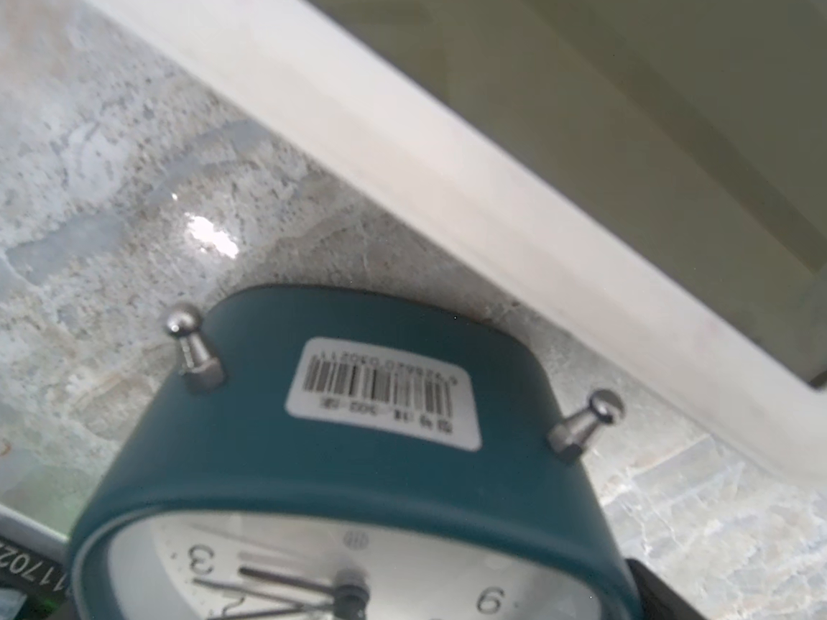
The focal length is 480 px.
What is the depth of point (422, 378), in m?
0.084
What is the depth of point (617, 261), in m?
0.060
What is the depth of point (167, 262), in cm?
11.0
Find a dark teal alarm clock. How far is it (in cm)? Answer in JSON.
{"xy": [289, 605], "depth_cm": 8.7}
